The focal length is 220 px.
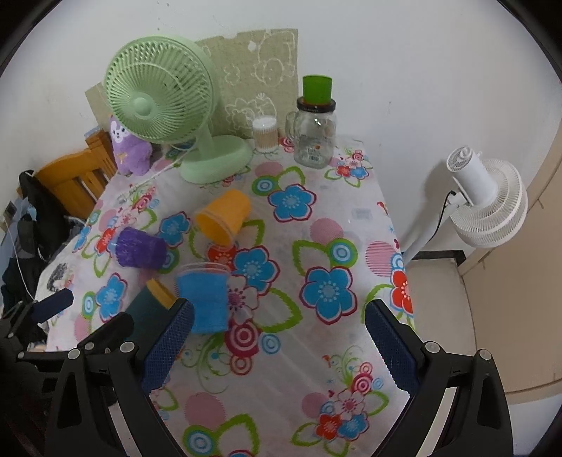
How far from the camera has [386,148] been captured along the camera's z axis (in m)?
0.52

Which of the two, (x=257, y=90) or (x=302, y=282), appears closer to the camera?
(x=302, y=282)

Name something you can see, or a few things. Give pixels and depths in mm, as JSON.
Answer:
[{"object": "blue cup", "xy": [207, 298], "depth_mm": 244}, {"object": "teal cup", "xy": [149, 307], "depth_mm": 232}]

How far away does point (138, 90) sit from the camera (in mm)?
209

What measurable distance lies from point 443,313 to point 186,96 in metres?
1.38

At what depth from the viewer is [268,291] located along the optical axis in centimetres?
29.6

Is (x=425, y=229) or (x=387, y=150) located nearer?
(x=387, y=150)

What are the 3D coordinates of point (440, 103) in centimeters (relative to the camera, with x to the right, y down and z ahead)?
(42.8, -36.4, 36.5)

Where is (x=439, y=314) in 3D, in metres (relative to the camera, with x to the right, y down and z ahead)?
(0.881, 0.408, 0.902)

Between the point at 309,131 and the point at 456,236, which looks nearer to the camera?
the point at 309,131

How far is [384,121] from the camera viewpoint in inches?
17.88

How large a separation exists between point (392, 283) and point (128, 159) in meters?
0.64

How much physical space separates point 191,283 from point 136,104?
0.28m

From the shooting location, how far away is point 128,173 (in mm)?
488

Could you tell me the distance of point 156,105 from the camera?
9.34 inches

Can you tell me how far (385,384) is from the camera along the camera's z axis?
211 millimetres

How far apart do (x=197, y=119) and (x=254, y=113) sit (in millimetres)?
221

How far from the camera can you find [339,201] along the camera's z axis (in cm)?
38.0
